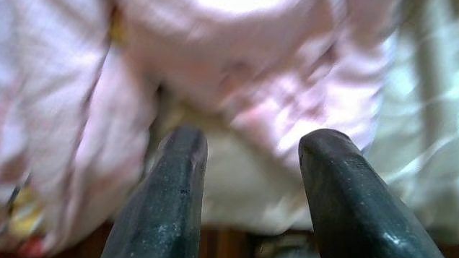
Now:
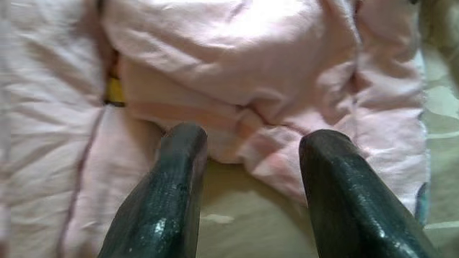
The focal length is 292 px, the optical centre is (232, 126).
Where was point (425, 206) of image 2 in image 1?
hidden
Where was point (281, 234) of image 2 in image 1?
[247, 173]
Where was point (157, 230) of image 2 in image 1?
on the gripper
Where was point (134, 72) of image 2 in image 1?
[135, 31]
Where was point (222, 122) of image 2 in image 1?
[209, 80]
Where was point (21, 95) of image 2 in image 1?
[31, 37]
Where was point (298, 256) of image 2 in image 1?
[259, 190]
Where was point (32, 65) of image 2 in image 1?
[40, 9]
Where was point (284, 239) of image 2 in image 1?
[250, 177]
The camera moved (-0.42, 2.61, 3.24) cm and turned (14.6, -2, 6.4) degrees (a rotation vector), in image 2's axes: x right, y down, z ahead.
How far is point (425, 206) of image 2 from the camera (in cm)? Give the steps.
In image 1: hidden, so can't triangulate
Depth ≈ 18.9 cm
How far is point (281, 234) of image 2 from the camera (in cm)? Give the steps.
In image 1: (247, 173)
Lens distortion: small
With the camera's turn undone = (247, 173) rotated by (-14.6, 2, -6.4) degrees = (269, 252)
Parallax in y = 252 - 234 = 18 px
Pixels from centre = 252 - 126 = 126 px
Depth = (focal length · move down - pixels from centre · move ahead) / parallax = (292 · 2.61 - 126 · 3.24) / 18 = (762.12 - 408.24) / 18 = 353.88 / 18 = 19.7 cm
